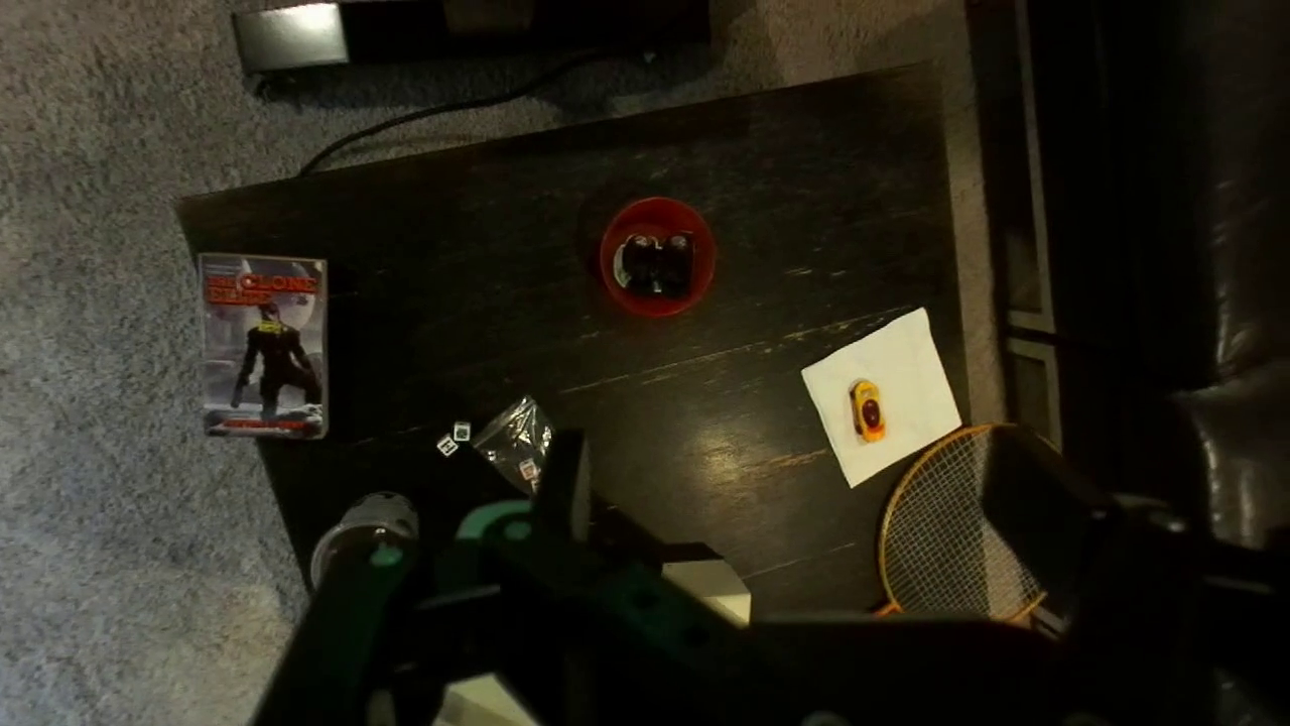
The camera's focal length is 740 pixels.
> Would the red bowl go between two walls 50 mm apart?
No.
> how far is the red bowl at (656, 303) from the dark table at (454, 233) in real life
218 mm.
